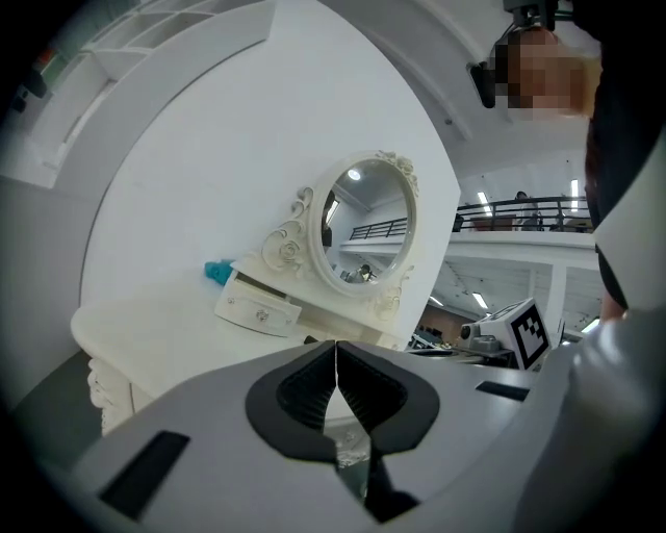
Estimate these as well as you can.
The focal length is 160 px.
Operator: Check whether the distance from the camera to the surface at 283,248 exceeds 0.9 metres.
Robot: no
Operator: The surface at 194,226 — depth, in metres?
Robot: It's 0.418 metres away.
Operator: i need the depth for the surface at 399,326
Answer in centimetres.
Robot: Approximately 75.6 centimetres.
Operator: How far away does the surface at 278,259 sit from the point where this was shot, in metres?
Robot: Maybe 0.503 metres.
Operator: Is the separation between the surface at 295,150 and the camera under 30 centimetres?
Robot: no
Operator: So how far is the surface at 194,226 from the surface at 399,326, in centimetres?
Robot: It's about 98.7 centimetres.
